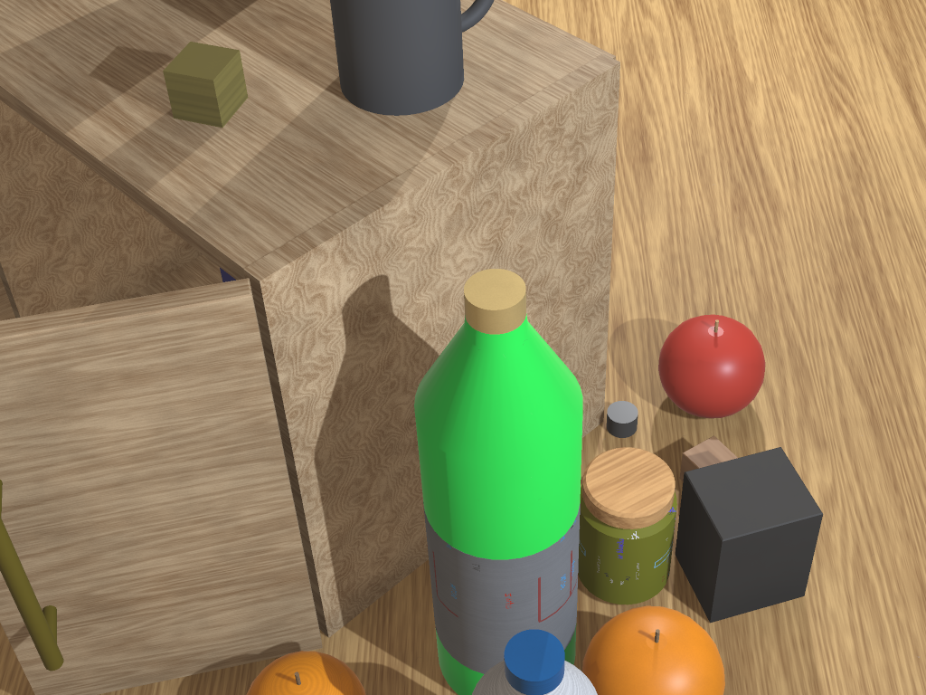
Query: Which one is less deep in the scene, the box located at x=746, y=533 or the cap located at x=622, y=419?
Result: the box
Query: Measure the straight-line distance from the box located at x=746, y=533 to the bottle located at x=499, y=482.
Result: 20.9 cm
Query: Can you tell how far the cube located at x=205, y=84 is from the camera?
Result: 74.5 cm
Query: In this image, is the bottle located at x=499, y=482 over 50 cm away from the camera?
Result: yes
Query: the spot at pixel x=787, y=467 or the spot at pixel x=316, y=164 nearer to camera
Result: the spot at pixel x=316, y=164
Query: How far into the scene is the spot at pixel x=514, y=104, counting from the camera?
Result: 76.8 cm
Query: Estimate the camera's range to the spot at pixel x=586, y=646.
Result: 87.1 cm
